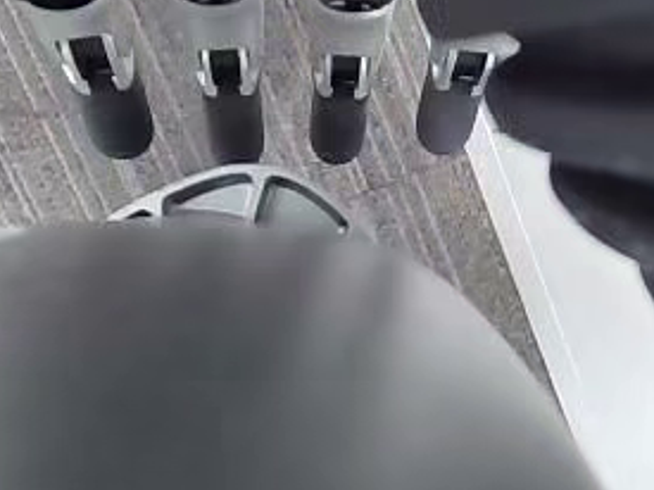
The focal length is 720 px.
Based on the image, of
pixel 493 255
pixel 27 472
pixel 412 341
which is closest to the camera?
pixel 27 472

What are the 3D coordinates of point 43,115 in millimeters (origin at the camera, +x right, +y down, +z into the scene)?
(-219, -102, 580)

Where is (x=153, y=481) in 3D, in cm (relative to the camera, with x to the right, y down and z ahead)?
(-1.7, 2.3, 7.3)

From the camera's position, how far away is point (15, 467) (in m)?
0.073

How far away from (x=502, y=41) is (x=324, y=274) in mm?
41

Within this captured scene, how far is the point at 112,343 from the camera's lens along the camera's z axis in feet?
0.289

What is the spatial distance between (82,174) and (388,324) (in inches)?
20.97

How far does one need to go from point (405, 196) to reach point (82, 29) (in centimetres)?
46.9

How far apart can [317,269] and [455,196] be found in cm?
49.6

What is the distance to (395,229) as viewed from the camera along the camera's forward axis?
0.592 m

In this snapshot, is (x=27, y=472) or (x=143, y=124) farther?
(x=143, y=124)

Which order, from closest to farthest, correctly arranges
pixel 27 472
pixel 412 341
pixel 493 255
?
pixel 27 472 → pixel 412 341 → pixel 493 255

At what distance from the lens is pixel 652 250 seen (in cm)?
6.8

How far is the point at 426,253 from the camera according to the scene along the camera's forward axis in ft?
1.949

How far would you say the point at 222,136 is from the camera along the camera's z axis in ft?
0.578

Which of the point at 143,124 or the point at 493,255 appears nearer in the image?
the point at 143,124

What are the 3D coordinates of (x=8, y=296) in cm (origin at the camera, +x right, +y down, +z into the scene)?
(-4.0, 0.6, 9.5)

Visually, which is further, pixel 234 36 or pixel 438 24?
pixel 234 36

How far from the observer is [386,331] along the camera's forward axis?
0.094 m

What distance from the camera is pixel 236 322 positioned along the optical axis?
9.4 cm

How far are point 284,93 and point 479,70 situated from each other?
1.702 feet

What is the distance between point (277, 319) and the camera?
3.76 inches

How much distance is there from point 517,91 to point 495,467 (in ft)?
0.139
